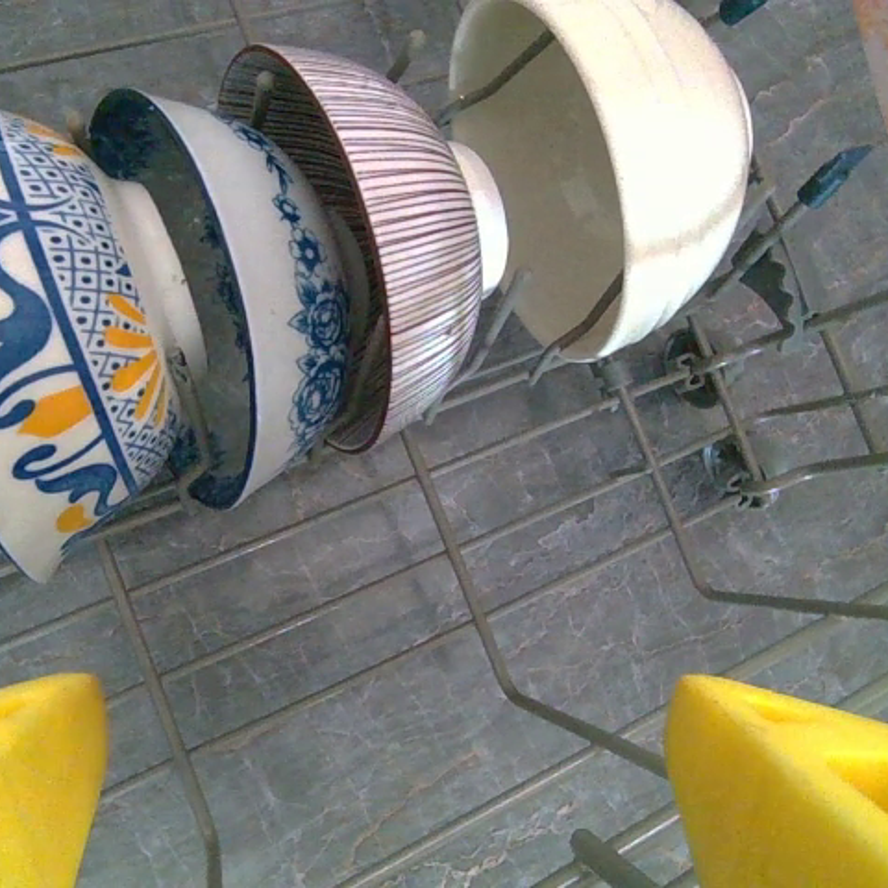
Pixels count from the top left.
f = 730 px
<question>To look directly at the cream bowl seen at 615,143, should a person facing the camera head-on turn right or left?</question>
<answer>Left</answer>
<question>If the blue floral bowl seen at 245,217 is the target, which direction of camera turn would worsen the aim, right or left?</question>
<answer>Right</answer>
